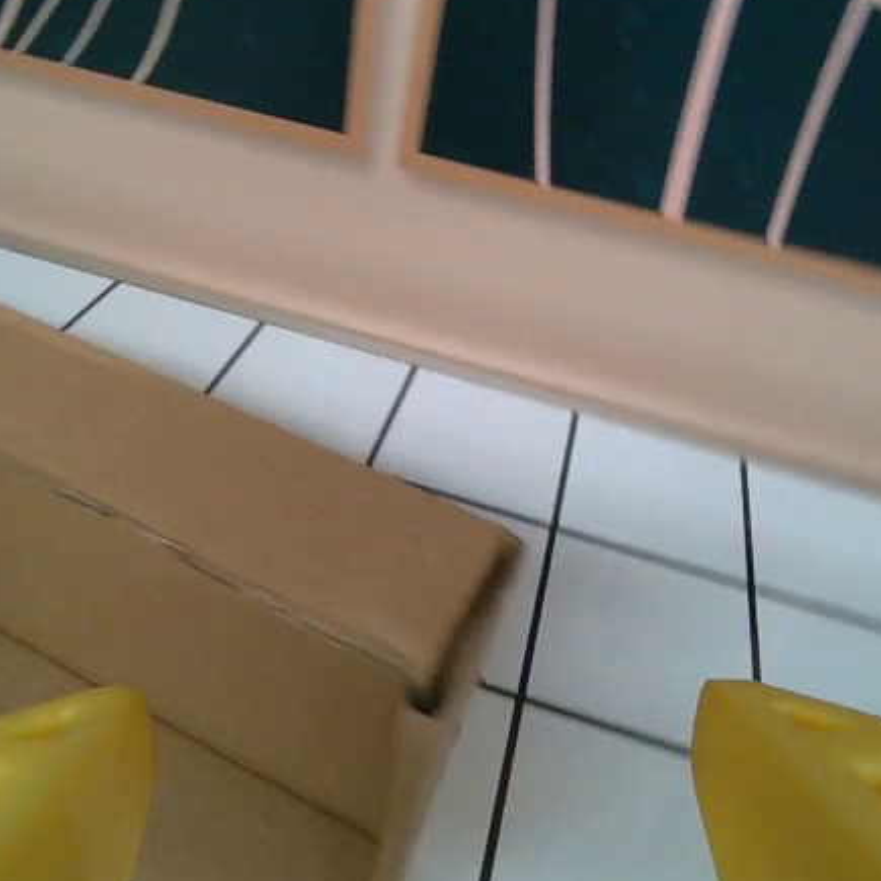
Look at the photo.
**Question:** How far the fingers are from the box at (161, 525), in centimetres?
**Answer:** 8.9 centimetres

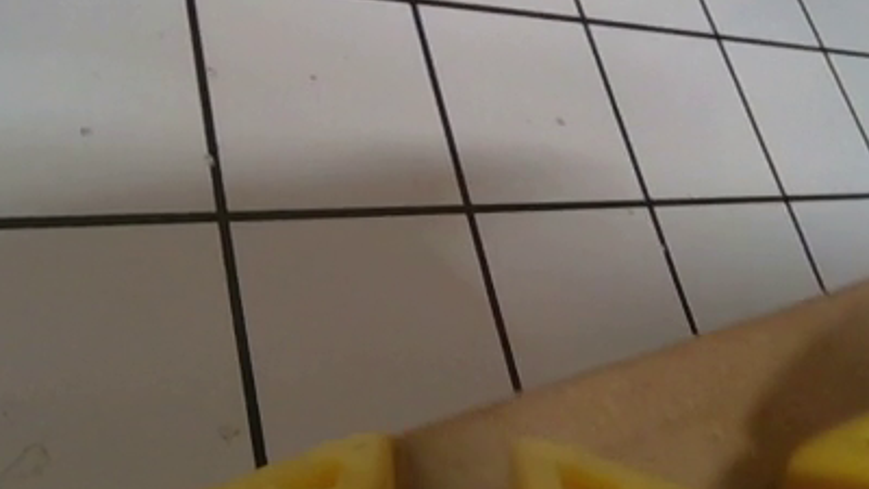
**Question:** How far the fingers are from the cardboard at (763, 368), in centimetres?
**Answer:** 7.4 centimetres

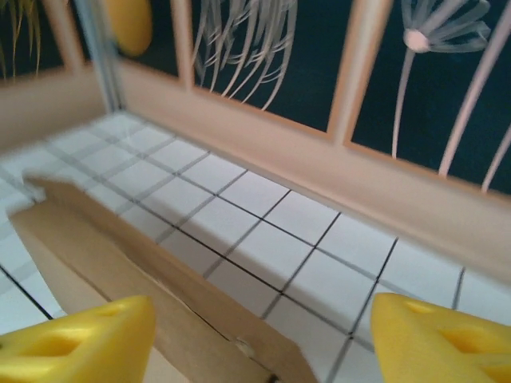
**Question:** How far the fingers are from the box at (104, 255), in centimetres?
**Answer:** 21.1 centimetres

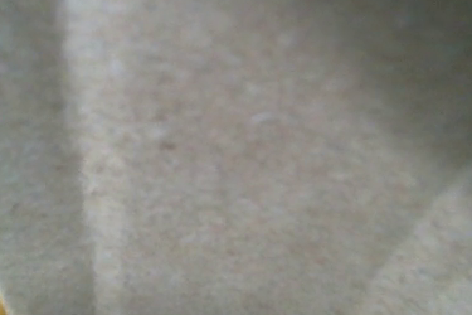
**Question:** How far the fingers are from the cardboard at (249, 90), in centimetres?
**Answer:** 5.7 centimetres

